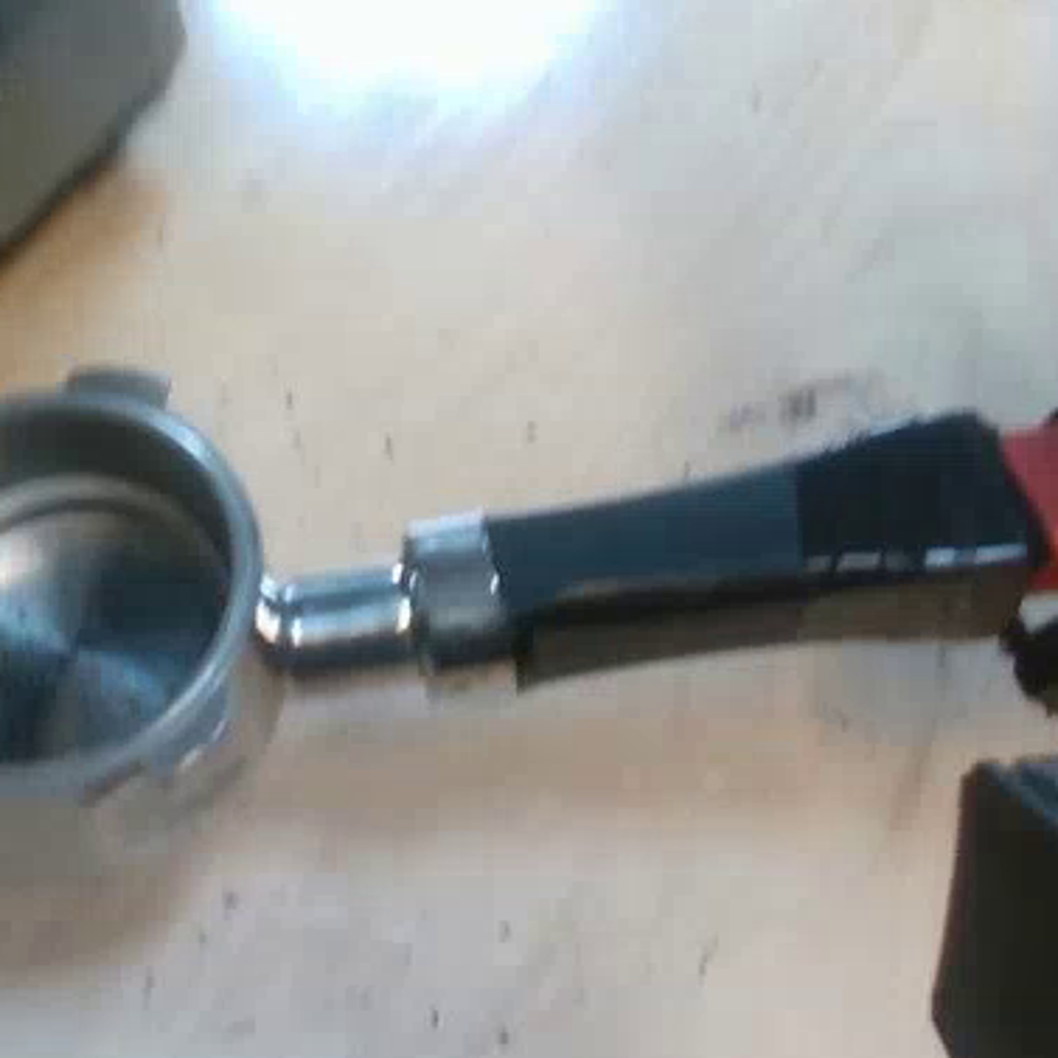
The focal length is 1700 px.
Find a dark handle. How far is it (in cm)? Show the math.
Location: (896, 534)
Opposite edges: (512, 628), (1030, 511)
Span in the image = √((1030 − 512)² + (628 − 511)²) = 531 px
Actual span ≈ 7.0 cm
Distance = focal length × actual span ÷ span in the image = 1700 × 7.0 ÷ 531 = 22.4 cm
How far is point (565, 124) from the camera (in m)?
0.390
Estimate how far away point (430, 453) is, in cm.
33.1
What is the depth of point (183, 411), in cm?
33.1
